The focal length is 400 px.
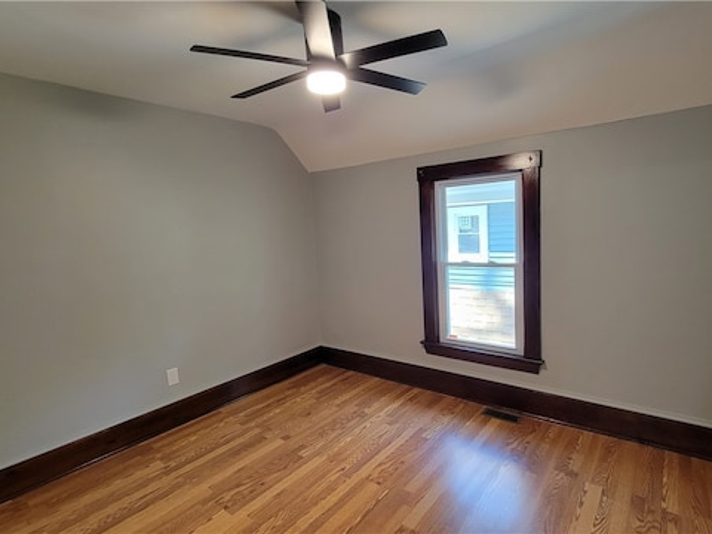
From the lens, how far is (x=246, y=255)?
137 inches

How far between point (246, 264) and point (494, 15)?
2.58 m

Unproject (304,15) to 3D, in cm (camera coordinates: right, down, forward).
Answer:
(-18, -93, 150)

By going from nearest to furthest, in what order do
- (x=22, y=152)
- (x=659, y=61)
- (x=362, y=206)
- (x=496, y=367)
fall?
1. (x=659, y=61)
2. (x=22, y=152)
3. (x=496, y=367)
4. (x=362, y=206)

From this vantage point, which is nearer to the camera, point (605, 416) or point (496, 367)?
point (605, 416)

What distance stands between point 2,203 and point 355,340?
2.69 m

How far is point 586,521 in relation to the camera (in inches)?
70.0

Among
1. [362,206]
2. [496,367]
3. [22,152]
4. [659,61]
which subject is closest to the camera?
[659,61]

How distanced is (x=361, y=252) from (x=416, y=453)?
1844mm

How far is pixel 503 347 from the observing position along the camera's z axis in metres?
2.94

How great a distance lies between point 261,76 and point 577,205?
2116mm

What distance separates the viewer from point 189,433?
9.49 feet

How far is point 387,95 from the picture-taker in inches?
106

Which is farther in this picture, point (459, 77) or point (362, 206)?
point (362, 206)

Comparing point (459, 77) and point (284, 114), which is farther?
point (284, 114)

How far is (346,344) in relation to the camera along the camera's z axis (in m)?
3.94

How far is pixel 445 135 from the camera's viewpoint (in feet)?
9.51

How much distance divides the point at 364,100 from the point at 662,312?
2.32 meters

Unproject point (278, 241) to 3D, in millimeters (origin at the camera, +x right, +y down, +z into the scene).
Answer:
(-704, -238, 3731)

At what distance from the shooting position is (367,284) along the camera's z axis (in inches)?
147

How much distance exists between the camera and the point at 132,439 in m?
2.78

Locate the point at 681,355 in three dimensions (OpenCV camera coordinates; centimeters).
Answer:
(190, 51, 218)

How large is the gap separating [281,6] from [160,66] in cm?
95
